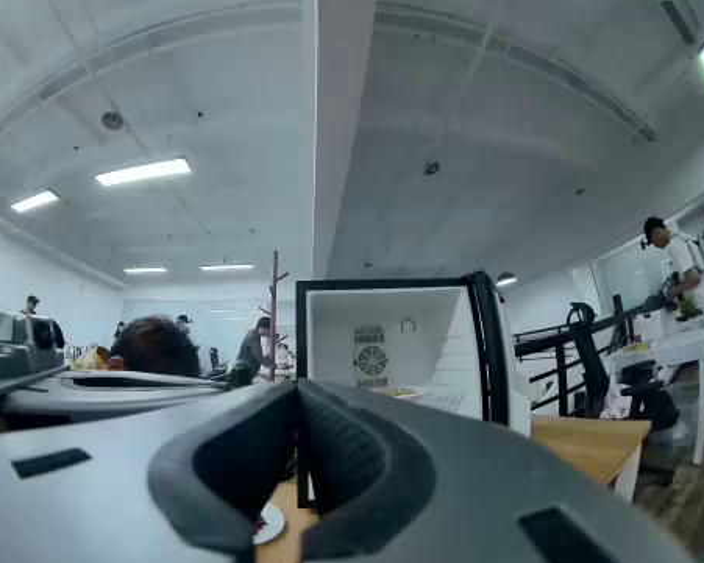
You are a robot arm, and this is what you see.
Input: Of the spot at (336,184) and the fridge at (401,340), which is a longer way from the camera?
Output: spot at (336,184)
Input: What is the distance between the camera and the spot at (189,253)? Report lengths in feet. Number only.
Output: 13.6
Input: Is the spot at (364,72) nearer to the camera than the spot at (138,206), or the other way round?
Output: spot at (364,72)
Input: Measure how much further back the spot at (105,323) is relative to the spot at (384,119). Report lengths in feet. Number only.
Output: 5.3
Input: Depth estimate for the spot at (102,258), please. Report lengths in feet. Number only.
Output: 11.8
